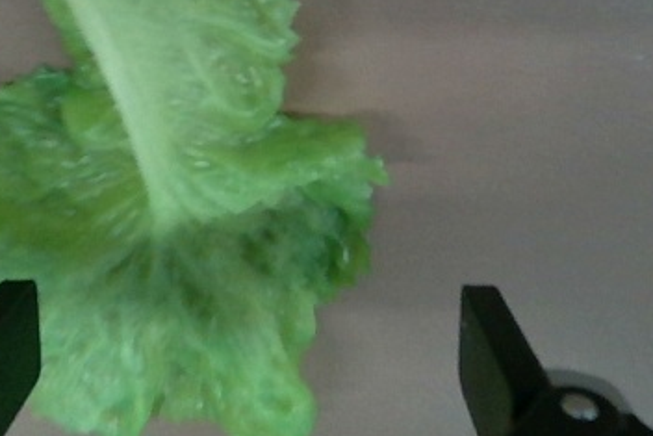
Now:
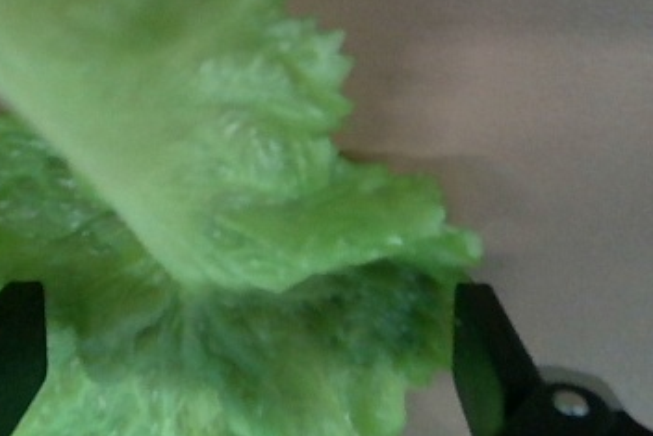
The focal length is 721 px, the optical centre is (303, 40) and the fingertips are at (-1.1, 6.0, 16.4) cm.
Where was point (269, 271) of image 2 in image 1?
[233, 189]
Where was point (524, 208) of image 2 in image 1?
[417, 154]
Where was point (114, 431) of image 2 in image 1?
[74, 354]
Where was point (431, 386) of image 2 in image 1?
[335, 303]
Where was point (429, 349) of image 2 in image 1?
[336, 270]
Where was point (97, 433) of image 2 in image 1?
[58, 356]
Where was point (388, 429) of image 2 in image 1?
[304, 337]
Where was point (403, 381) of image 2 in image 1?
[313, 297]
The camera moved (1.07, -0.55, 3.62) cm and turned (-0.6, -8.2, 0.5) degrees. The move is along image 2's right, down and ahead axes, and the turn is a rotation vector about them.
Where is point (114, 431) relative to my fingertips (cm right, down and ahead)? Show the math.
In image 1: (74, 354)
Lens distortion: small
Corrected for the turn = (74, 354) rotated by (0.6, 8.2, -0.5) degrees = (187, 336)
Shift in y = 336 − 431 = -95 px
Pixels from centre = 336 − 40 = 296 px
Depth = (focal length × move down − pixels from centre × move ahead) ÷ shift = (721 × (-0.55) − 296 × 3.62) ÷ (-95) = (-396.55 − 1071.52) ÷ (-95) = -1468.07 ÷ (-95) = 15.5 cm
Right of the camera = (x − centre x) × depth ÷ focal length = (114 − 303) × 15.5 ÷ 721 = -4.1 cm
Down from the camera = (y − centre y) × depth ÷ focal length = (431 − 40) × 15.5 ÷ 721 = 8.4 cm
From the fingertips = (right, down, depth) − fingertips = (-4.1, 8.4, 15.5) − (-1.1, 6.0, 16.4) = (-3.0, 2.4, -0.9) cm
Would the fingertips close on that exact spot? no
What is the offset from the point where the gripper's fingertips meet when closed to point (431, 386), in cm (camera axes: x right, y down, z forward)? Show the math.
In image 1: (335, 303)
Lens distortion: small
Corrected for the turn = (335, 303) rotated by (0.6, 8.2, -0.5) degrees = (442, 298)
Shift in y = 298 − 386 = -88 px
Pixels from centre = 298 − 40 = 258 px
Depth = (focal length × move down − pixels from centre × move ahead) ÷ shift = (721 × (-0.55) − 258 × 3.62) ÷ (-88) = (-396.55 − 933.96) ÷ (-88) = -1330.51 ÷ (-88) = 15.1 cm
Right of the camera = (x − centre x) × depth ÷ focal length = (431 − 303) × 15.1 ÷ 721 = 2.7 cm
Down from the camera = (y − centre y) × depth ÷ focal length = (386 − 40) × 15.1 ÷ 721 = 7.2 cm
From the fingertips = (right, down, depth) − fingertips = (2.7, 7.2, 15.1) − (-1.1, 6.0, 16.4) = (3.8, 1.2, -1.3) cm
Would the fingertips close on that exact spot? maybe
